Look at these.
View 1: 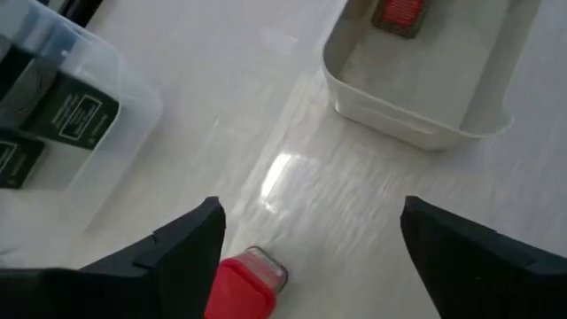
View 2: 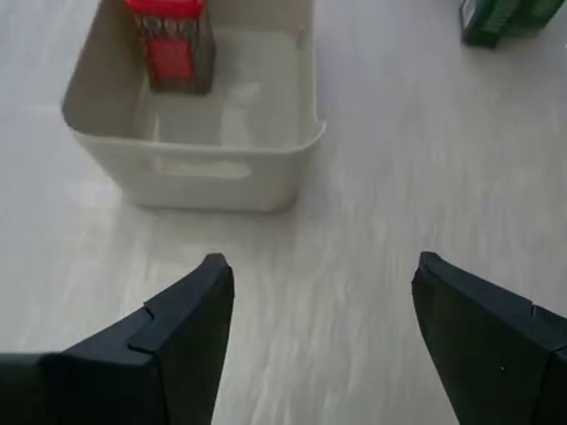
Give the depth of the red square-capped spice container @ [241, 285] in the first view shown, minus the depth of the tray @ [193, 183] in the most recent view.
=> -5.4 centimeters
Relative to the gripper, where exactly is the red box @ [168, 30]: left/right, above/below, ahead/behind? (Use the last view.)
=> 8.7 centimeters to the left, 7.4 centimeters up and 19.0 centimeters forward
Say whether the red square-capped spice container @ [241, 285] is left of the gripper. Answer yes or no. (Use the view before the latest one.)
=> yes
